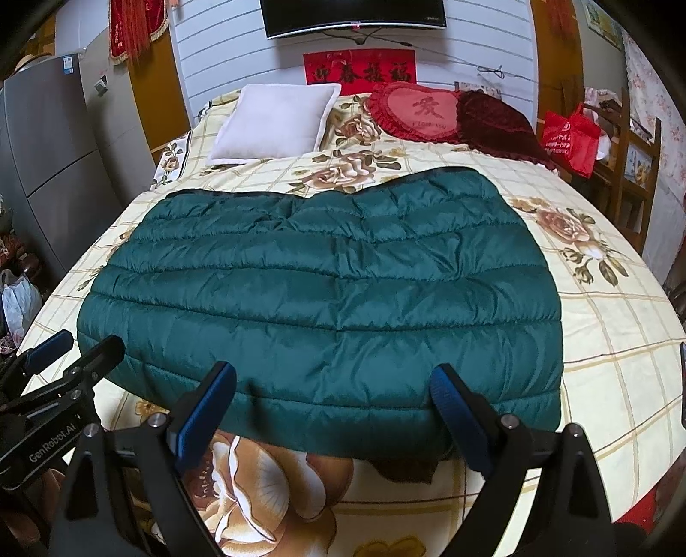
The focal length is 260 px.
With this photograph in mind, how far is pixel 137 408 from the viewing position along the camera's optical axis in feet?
0.64

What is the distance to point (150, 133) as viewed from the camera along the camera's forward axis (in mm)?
1012

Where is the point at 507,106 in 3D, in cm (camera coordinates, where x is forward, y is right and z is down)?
(76.9, 81.6, -86.4)

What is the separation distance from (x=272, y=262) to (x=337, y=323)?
64 millimetres

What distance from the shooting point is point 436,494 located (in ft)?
0.42

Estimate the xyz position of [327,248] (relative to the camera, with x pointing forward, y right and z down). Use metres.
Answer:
(0.186, -0.003, -0.032)

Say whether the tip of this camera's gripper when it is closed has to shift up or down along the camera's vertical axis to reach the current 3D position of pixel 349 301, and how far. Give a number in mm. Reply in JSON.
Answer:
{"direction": "up", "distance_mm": 31}

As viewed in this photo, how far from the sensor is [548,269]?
150 millimetres

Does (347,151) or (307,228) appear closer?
(307,228)

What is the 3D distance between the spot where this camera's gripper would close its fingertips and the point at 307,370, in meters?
0.01

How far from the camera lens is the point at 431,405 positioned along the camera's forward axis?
0.12 meters

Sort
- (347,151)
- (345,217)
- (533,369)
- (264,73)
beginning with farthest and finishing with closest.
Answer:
(264,73), (347,151), (345,217), (533,369)

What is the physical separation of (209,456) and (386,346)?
6.55 inches

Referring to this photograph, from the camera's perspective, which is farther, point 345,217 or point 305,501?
point 345,217

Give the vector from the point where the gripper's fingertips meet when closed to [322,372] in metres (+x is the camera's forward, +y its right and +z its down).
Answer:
(0.004, -0.006, 0.005)

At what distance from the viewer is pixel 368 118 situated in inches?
35.66

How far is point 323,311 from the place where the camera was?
152 millimetres

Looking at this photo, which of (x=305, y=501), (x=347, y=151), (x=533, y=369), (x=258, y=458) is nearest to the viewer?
(x=533, y=369)

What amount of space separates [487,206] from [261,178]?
55.8cm

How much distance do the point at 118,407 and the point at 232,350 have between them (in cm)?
20.5

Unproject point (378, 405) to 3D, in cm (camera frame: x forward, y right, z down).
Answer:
(12.5, 2.4, 5.8)

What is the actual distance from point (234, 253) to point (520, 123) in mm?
1341

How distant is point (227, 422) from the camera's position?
144mm

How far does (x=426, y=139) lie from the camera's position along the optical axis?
2.825ft

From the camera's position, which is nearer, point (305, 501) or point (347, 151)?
point (305, 501)

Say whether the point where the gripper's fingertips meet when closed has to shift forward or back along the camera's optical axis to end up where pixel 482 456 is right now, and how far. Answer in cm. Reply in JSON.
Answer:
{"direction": "back", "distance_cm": 6.9}

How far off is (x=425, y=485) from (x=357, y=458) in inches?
2.30
